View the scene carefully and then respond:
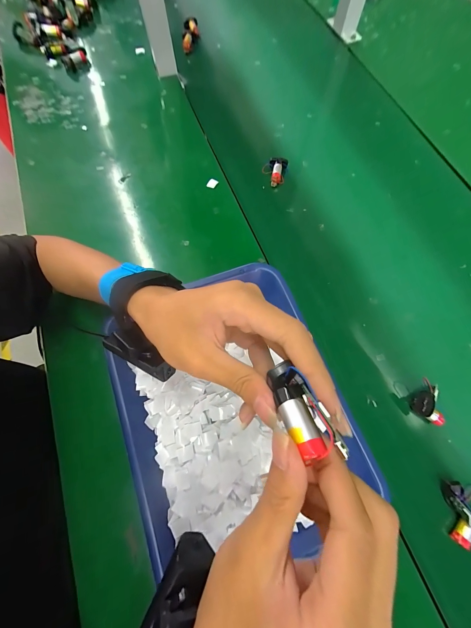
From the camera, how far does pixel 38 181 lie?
0.446m

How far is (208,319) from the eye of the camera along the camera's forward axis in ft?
0.508

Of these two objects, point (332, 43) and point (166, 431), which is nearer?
point (166, 431)

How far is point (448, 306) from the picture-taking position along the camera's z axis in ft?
1.281

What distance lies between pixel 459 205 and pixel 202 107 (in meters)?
0.626

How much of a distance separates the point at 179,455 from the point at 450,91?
0.850m

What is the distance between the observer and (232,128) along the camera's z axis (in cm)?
75.5

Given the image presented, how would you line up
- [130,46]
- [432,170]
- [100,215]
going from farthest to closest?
1. [130,46]
2. [432,170]
3. [100,215]

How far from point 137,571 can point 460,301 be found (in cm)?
54.0

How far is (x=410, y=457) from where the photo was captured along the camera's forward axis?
13.94 inches

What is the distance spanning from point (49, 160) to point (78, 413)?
44.6cm

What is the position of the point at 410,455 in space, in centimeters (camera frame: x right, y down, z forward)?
(23.9, 19.4, 35.4)

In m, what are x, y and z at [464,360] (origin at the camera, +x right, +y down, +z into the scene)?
(0.330, 0.067, 0.372)

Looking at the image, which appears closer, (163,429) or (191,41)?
(163,429)

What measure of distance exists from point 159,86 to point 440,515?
34.80 inches

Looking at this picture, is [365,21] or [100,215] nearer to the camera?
[100,215]

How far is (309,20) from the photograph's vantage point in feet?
2.239

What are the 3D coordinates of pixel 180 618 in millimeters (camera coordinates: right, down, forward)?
(-33, 184, 156)

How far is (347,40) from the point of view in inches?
23.91

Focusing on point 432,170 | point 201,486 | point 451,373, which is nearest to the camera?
point 201,486

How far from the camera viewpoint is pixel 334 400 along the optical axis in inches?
5.20

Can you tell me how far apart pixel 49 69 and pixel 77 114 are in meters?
0.184

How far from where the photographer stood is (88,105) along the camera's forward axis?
1.688ft
